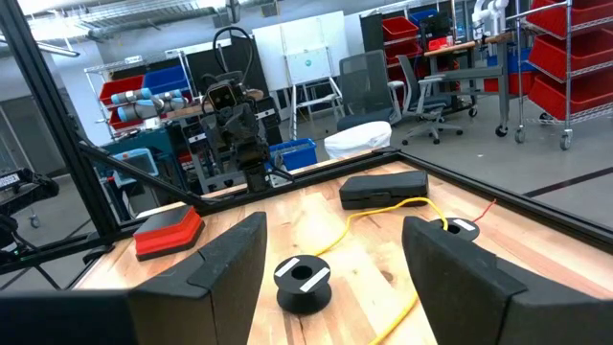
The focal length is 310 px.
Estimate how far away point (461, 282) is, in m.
0.07
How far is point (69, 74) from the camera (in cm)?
453.7
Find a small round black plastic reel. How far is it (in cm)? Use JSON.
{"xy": [303, 271], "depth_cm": 37.9}
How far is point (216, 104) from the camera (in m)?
0.60
